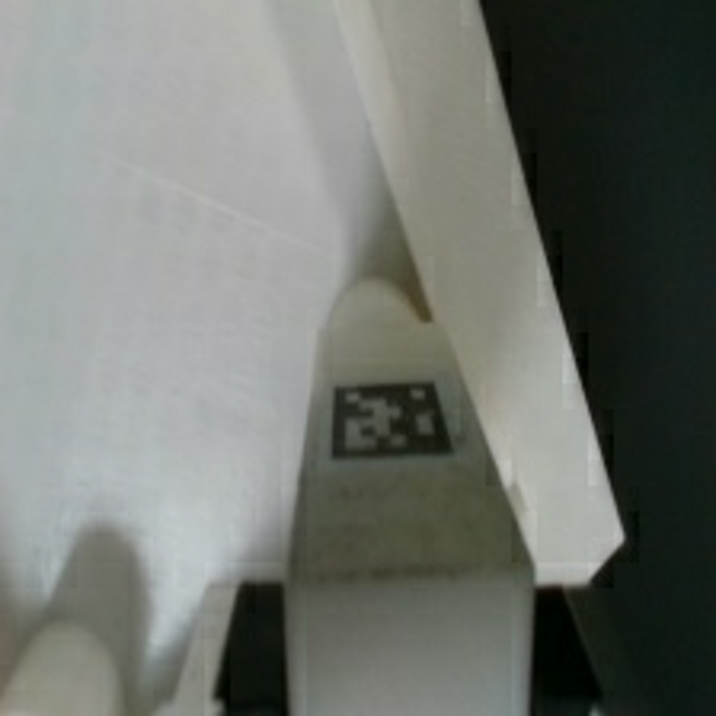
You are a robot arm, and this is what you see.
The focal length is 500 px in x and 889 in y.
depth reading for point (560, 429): 13.0 cm.
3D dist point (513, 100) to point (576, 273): 3.5 cm.
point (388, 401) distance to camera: 9.2 cm.
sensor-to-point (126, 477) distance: 15.4 cm.
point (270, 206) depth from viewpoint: 14.3 cm.
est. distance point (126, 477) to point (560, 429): 12.6 cm.
